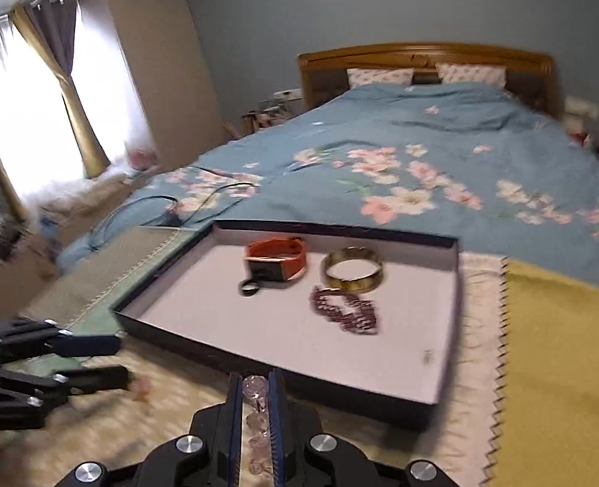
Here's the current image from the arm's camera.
Work out how far the surface at (150, 427) is from the surface at (168, 188). (in m)
Answer:
approximately 0.98 m
Distance between the surface at (116, 193) and the surface at (251, 87) please
(in m)
Answer:
approximately 1.44 m
Which is further off, the surface at (442, 115) or the surface at (116, 193)?
Answer:
the surface at (116, 193)
I'd like the distance from the camera to the surface at (352, 415). (in m)
Answer:
approximately 0.18 m
depth of the surface at (240, 42)
(in m)
Answer:
approximately 2.38 m
